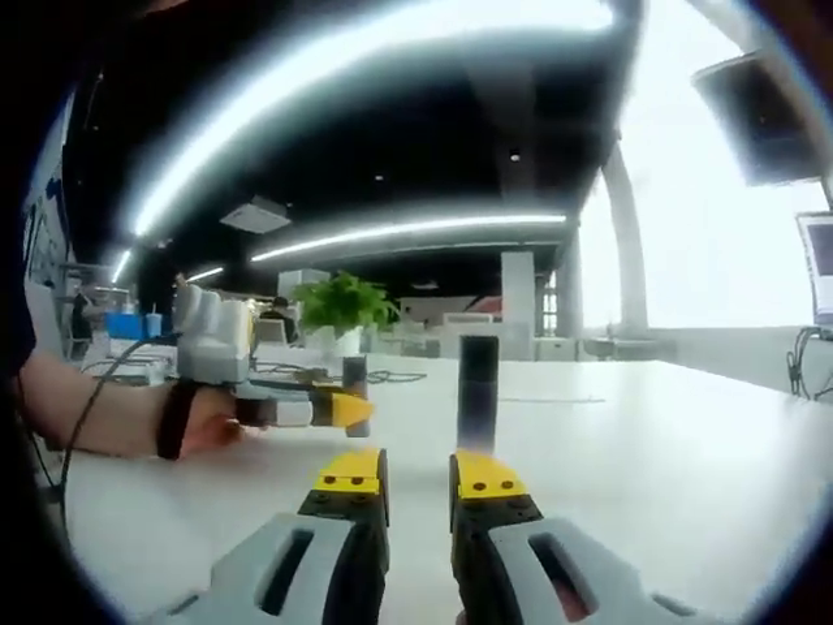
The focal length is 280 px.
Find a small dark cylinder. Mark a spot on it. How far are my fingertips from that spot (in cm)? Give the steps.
Where the fingertips would meet: at (452, 434), depth: about 12.8 cm
Small dark cylinder: at (478, 350), depth: about 20.0 cm
Forward = object depth - fingertip depth = 20.0 - 12.8 = 7.2 cm
Right of the fingertips: about 2.5 cm
Down from the fingertips: about -3.4 cm
Straight-line distance = sqrt(forward^2 + right^2 + down^2) = sqrt(7.2^2 + 2.5^2 + (-3.4)^2) = 8.3 cm
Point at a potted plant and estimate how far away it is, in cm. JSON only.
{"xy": [342, 305], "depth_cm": 84.5}
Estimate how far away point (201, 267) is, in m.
4.14
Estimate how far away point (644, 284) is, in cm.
163.5
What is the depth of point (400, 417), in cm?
38.1
